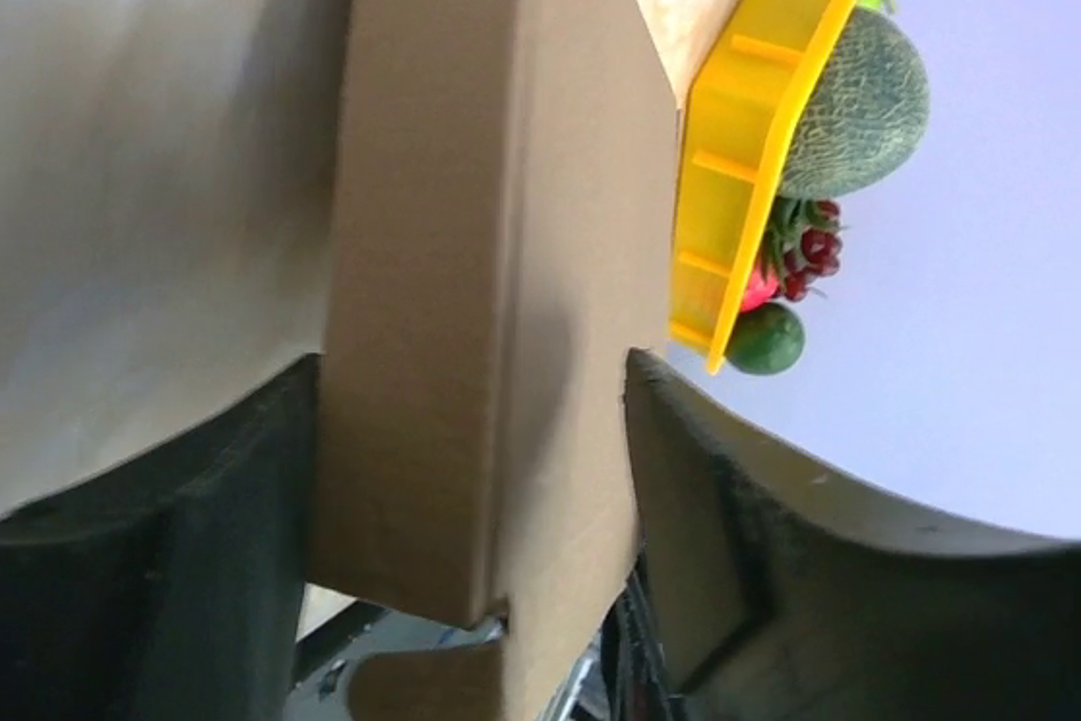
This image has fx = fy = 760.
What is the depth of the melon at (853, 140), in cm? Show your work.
Real span ≈ 10.0 cm
Edge pixels: (825, 198), (906, 36)
Span in the image = √((906 - 825)² + (198 - 36)²) = 181 px
Distance from the camera = focal length × real span / span in the image = 760 × 10.0 / 181 = 42.0 cm
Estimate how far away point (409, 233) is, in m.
0.116
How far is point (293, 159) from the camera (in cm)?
15.2
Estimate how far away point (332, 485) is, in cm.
11.8
